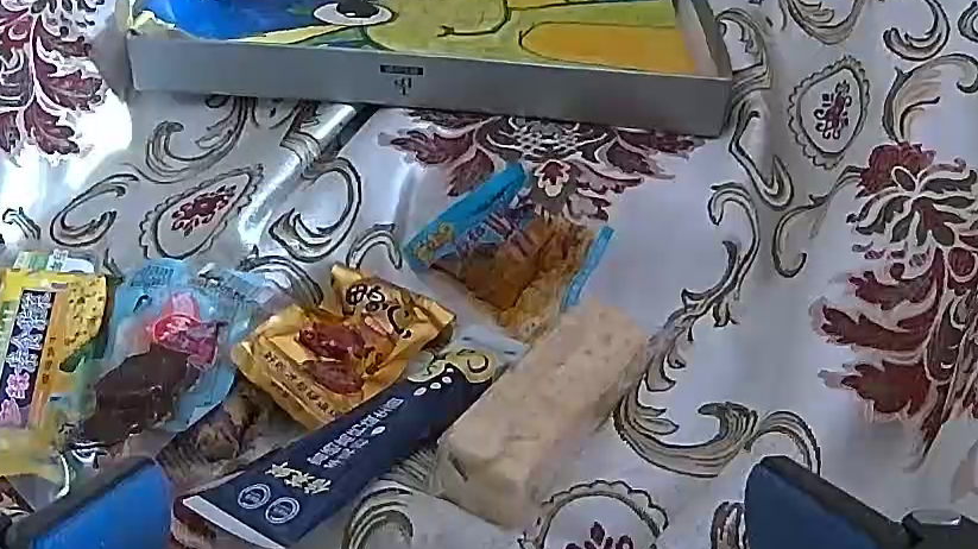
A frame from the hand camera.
I'm curious how wide the pale wafer block is. Use inches. Number only.
1.6
camera to the pale wafer block distance pls
Use inches. Number only.
12.1
